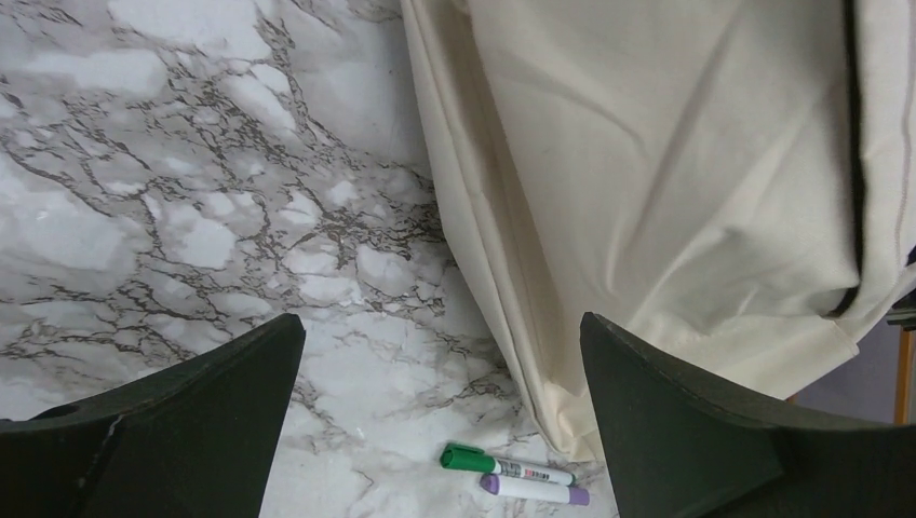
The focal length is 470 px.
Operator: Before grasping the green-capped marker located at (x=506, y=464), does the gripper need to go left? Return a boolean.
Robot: false
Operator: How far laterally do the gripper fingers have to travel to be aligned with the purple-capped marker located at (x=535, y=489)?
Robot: 0.060 m to the right
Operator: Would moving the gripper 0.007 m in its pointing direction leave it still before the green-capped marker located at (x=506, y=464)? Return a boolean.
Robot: true
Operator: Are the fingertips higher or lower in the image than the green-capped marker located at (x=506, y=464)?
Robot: higher
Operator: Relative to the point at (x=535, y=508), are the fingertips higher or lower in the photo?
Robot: higher
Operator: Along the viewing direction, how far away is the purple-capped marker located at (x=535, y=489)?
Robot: about 0.337 m
